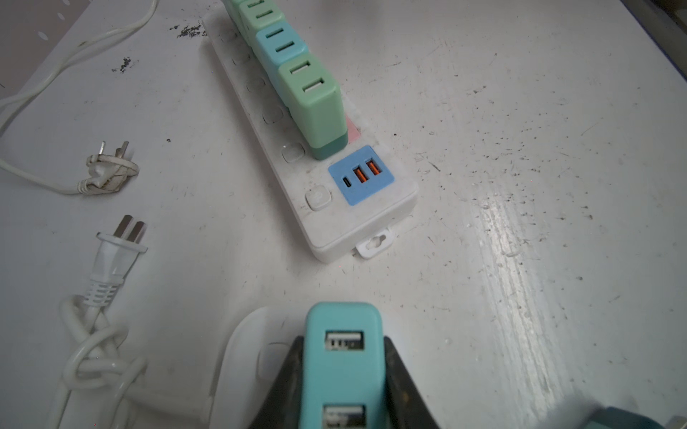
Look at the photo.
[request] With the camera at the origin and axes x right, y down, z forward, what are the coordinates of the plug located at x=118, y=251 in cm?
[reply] (-16.7, 2.9, 18.0)
